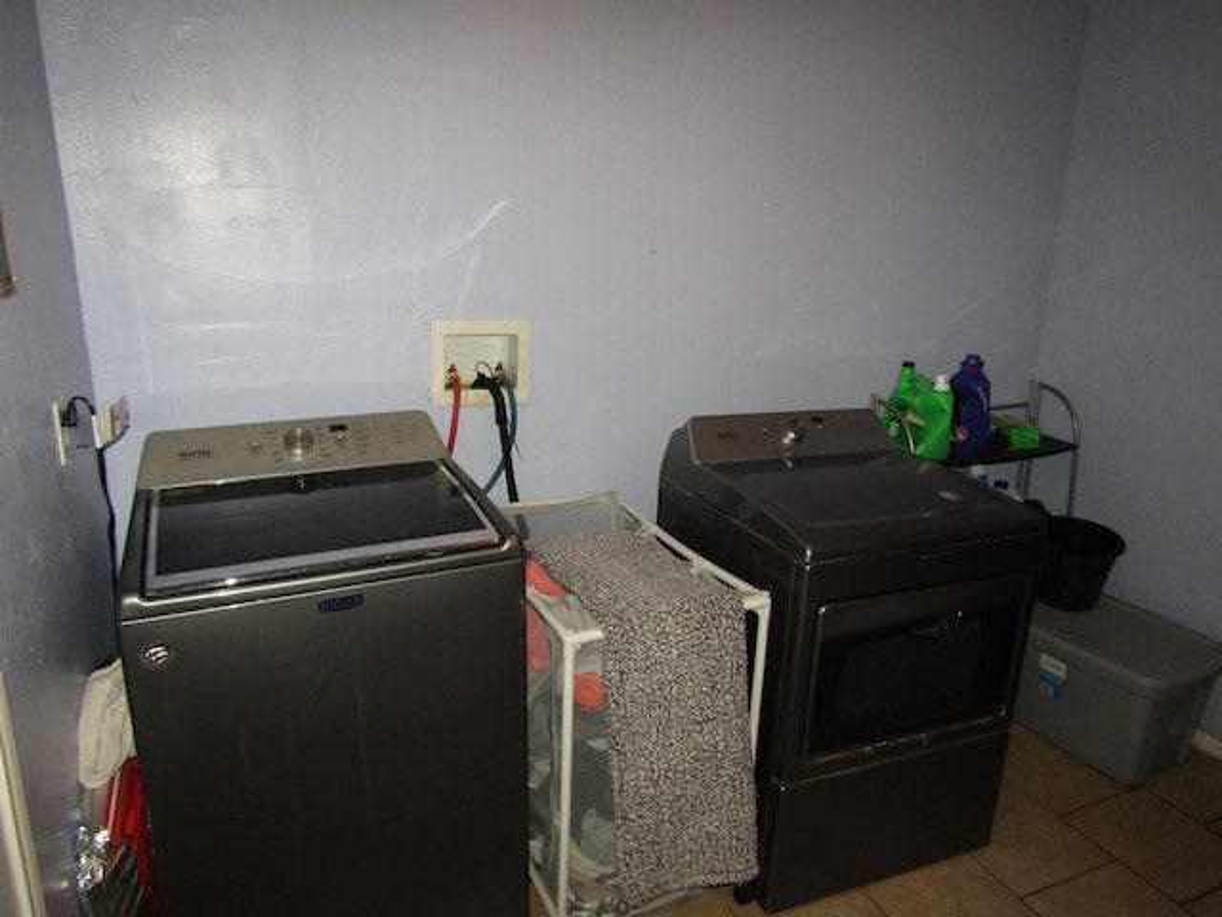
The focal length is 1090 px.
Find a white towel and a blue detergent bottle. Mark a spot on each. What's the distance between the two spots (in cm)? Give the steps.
White towel: at (104, 726), depth ≈ 185.0 cm
Blue detergent bottle: at (970, 407), depth ≈ 291.7 cm
Difference across the image ≈ 190.9 cm
Depth difference = 291.7 - 185.0 = 106.7 cm
Straight-line distance = √(difference across the image² + depth difference²) = √(190.9² + 106.7²) = 218.7 cm
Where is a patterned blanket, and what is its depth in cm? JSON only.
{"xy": [667, 711], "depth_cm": 206.1}
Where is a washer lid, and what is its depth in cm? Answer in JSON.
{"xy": [306, 526], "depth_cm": 190.4}
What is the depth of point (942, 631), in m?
2.271
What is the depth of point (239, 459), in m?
2.130
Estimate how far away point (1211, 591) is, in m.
2.869
